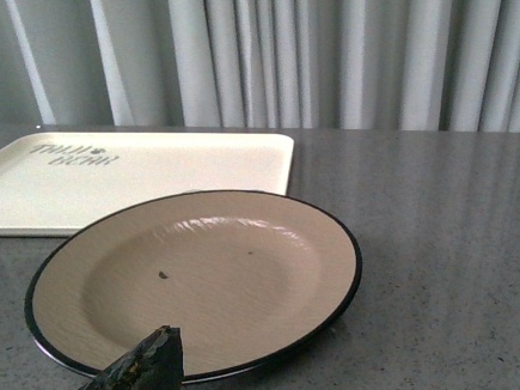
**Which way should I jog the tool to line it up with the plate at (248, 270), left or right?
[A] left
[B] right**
A

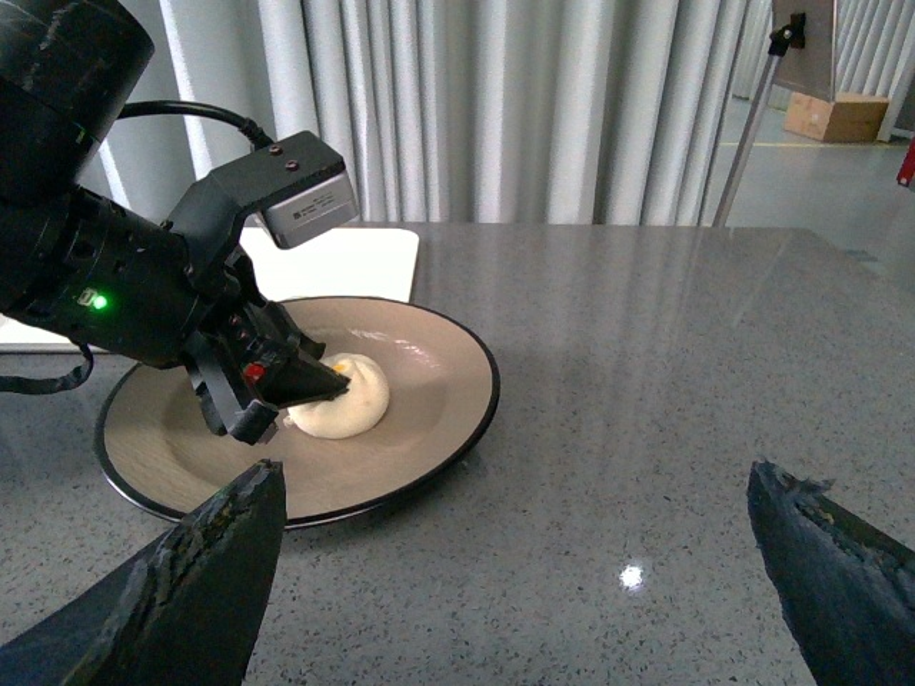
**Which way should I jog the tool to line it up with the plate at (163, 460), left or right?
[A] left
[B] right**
A

